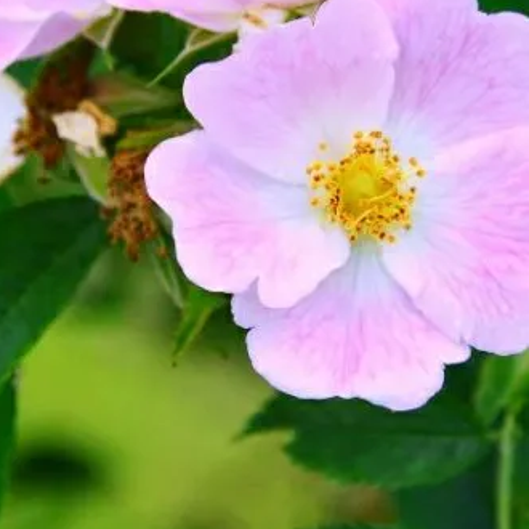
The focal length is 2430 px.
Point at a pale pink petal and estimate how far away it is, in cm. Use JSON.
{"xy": [351, 340], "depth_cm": 30.0}
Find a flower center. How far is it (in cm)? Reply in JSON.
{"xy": [366, 188], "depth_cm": 31.7}
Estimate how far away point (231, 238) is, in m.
0.30
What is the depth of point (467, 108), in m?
0.31
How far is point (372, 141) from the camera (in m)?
0.32
